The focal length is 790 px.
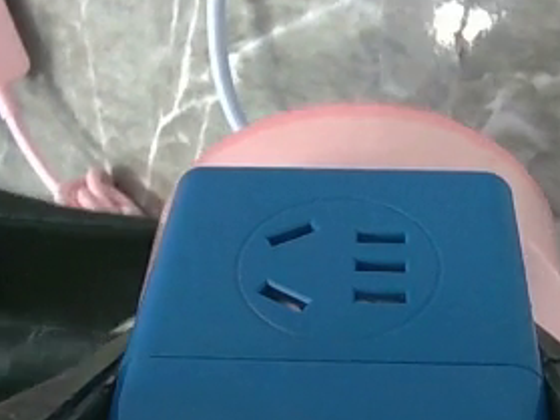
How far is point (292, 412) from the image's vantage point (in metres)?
0.10

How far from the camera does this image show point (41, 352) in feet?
0.55

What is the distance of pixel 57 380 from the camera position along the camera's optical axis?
0.370ft

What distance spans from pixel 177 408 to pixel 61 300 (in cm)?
11.1

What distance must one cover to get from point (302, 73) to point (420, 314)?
8.61 inches

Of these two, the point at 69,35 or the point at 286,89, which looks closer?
the point at 286,89

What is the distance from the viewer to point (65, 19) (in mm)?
432

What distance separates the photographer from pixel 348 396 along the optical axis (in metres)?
0.10

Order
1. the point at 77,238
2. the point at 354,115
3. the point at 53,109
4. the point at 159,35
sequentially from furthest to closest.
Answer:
the point at 53,109, the point at 159,35, the point at 77,238, the point at 354,115

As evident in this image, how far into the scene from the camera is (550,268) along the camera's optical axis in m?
0.16

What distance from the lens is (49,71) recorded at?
465mm

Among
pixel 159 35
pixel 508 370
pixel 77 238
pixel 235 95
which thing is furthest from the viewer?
pixel 159 35

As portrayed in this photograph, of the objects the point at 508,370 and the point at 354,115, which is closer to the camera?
the point at 508,370

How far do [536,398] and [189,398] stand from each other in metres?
0.04

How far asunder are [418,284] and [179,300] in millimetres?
35

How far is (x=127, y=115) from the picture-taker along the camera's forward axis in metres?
0.42

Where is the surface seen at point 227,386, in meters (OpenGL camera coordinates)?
(-0.007, -0.023, -0.103)

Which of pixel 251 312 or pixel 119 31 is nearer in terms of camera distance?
pixel 251 312

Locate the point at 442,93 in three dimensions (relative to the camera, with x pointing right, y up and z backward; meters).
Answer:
(0.056, 0.040, -0.269)

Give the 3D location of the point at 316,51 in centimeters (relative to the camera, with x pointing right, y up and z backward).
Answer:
(1.4, 6.1, -30.6)

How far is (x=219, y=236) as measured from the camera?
0.12 m

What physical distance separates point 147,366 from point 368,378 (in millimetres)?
29

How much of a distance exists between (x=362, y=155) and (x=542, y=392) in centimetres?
7.5
